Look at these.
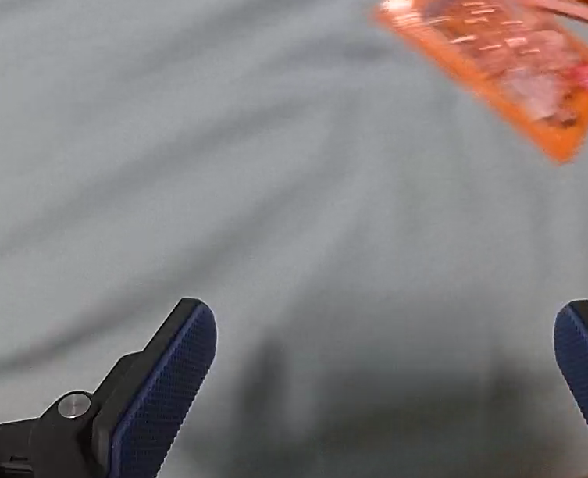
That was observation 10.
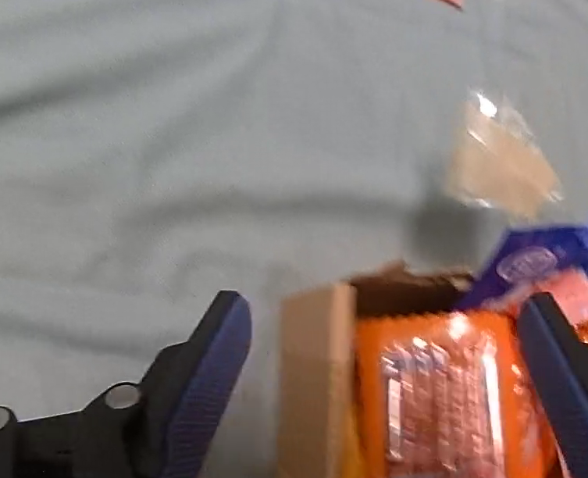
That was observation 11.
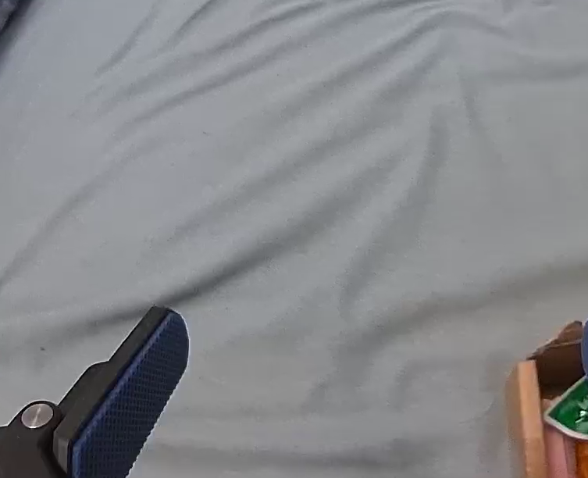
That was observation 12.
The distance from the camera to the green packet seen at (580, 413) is 14 cm.
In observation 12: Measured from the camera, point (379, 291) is 26 cm away.
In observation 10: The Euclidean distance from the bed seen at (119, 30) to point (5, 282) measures 12 cm.
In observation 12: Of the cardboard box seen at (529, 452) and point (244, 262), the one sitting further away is point (244, 262).
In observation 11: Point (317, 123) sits 27 cm from the camera.
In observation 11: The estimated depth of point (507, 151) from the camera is 21 cm.
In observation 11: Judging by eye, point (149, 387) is 9 cm from the camera.
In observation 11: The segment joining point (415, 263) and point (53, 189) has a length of 20 cm.
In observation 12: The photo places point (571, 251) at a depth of 23 cm.
